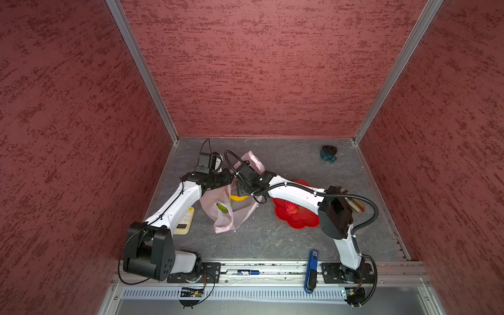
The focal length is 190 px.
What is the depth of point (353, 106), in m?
1.09
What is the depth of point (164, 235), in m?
0.42
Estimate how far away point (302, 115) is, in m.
1.13
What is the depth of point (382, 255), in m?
0.81
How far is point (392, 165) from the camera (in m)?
0.96
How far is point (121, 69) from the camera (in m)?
0.78
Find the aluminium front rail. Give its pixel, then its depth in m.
(401, 274), 0.776 m
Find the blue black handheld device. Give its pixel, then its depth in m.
(312, 265), 0.755 m
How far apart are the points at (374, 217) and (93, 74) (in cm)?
96.9
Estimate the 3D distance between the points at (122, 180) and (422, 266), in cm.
128.6
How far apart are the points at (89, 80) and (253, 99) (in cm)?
67.4
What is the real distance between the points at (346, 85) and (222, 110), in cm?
68.1
